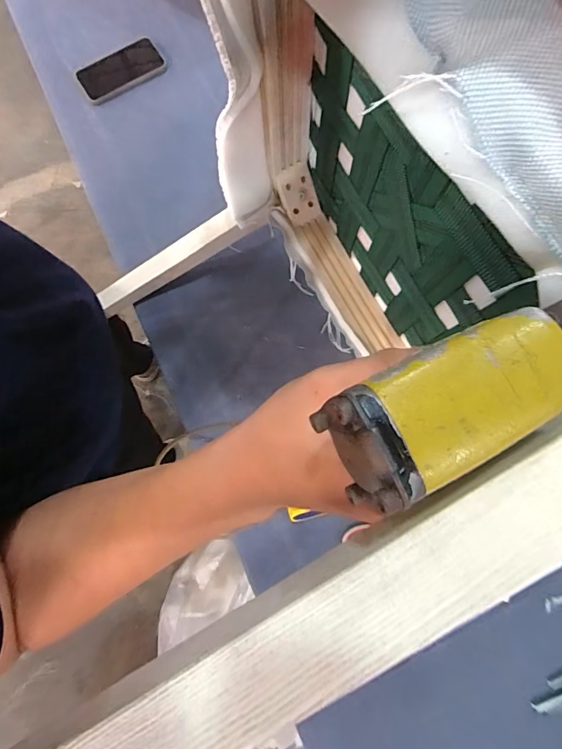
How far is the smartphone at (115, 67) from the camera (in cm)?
80.1
